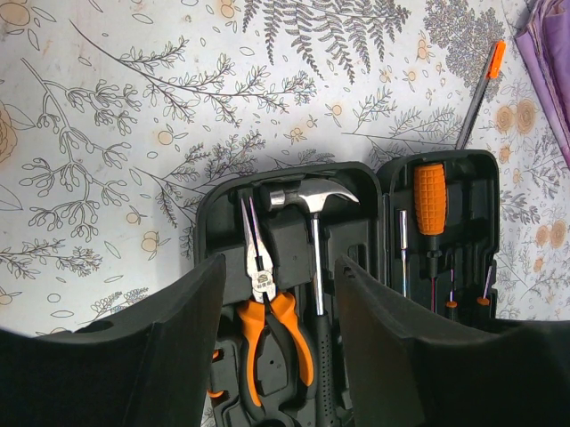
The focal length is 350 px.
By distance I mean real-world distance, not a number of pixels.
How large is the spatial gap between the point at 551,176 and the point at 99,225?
51.1 cm

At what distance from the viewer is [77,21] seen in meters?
0.189

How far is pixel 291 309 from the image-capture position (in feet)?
0.803

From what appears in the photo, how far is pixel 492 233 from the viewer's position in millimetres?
344

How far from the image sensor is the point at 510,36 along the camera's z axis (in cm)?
36.2

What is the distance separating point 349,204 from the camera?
269 millimetres

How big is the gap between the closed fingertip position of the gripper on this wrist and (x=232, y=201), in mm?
99

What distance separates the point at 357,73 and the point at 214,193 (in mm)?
162

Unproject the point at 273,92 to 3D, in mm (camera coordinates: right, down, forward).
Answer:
(-9, -91, 248)

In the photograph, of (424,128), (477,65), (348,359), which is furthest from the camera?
(477,65)

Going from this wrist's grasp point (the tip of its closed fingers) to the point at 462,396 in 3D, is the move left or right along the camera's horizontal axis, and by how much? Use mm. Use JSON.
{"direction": "right", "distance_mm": 30}

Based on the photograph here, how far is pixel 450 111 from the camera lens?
0.335 meters

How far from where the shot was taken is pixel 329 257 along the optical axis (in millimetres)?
258

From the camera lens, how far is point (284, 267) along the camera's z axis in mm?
241

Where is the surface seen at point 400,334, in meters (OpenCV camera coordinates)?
(0.022, 0.023, 0.068)

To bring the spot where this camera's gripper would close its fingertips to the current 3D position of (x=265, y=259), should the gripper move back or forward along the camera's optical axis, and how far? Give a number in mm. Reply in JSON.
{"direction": "forward", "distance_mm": 88}

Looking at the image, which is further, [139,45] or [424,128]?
[424,128]

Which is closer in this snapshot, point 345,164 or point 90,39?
point 90,39

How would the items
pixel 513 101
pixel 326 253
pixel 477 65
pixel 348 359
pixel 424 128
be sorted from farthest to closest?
pixel 513 101, pixel 477 65, pixel 424 128, pixel 326 253, pixel 348 359

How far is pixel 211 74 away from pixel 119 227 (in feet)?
0.376

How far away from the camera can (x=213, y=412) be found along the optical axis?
22.8cm

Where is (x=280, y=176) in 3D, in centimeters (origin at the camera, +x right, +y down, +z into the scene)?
(-0.4, -2.7, 22.2)

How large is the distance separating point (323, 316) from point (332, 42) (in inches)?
8.36

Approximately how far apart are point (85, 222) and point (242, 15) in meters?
0.168

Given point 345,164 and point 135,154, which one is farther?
point 345,164

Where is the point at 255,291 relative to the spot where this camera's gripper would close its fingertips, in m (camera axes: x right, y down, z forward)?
(-0.018, 0.032, 0.088)

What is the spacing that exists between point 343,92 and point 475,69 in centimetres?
16.7
